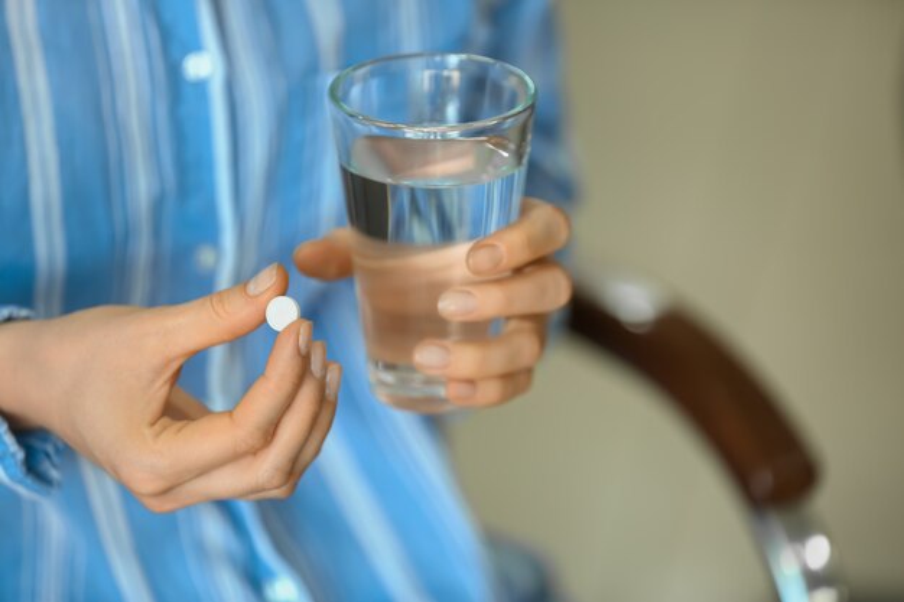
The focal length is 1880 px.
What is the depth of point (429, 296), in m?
0.781
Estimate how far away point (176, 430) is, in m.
0.729
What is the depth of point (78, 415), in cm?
74.1
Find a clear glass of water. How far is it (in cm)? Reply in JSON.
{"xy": [425, 195], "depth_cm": 74.6}
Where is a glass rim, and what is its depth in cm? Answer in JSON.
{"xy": [432, 127], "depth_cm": 71.6}
